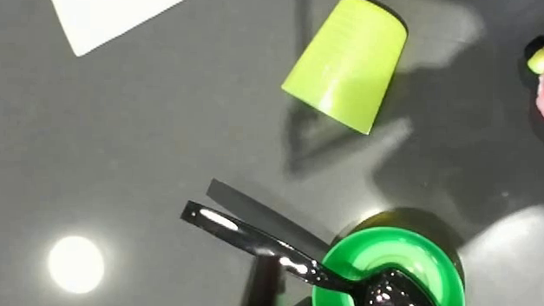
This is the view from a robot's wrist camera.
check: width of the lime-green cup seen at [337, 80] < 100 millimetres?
yes
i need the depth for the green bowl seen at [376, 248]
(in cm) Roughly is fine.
53
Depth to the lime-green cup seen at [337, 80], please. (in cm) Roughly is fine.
46
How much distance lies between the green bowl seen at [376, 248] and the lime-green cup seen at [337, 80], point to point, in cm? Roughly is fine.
15
